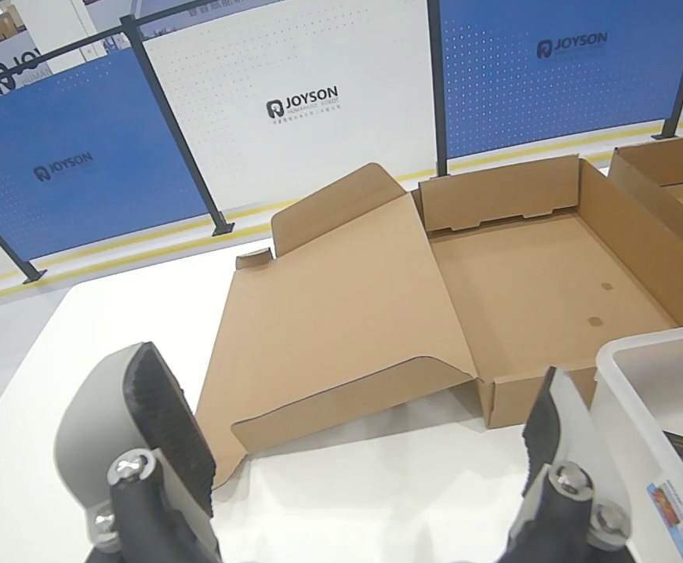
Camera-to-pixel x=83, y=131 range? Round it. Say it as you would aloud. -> Two hundred twenty-eight centimetres.
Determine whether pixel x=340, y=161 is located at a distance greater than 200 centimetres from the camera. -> Yes.
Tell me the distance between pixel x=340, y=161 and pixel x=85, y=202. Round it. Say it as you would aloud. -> One hundred sixty-seven centimetres.
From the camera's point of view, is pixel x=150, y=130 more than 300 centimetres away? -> No.
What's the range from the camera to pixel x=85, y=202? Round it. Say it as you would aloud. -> Two hundred fifty-four centimetres.
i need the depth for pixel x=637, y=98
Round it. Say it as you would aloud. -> Two hundred twenty-seven centimetres.
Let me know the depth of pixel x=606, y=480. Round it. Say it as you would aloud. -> Eight centimetres.
